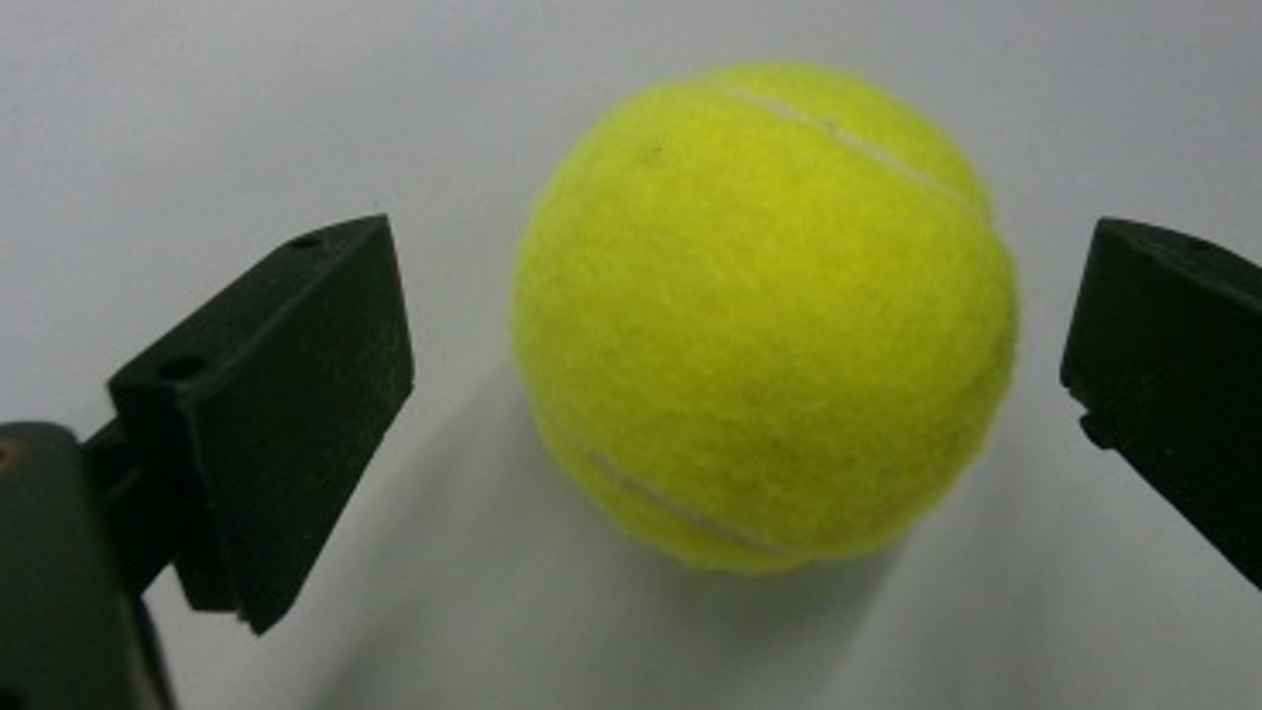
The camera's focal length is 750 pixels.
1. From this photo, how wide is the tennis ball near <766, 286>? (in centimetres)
I'd put it at 5.6 centimetres.
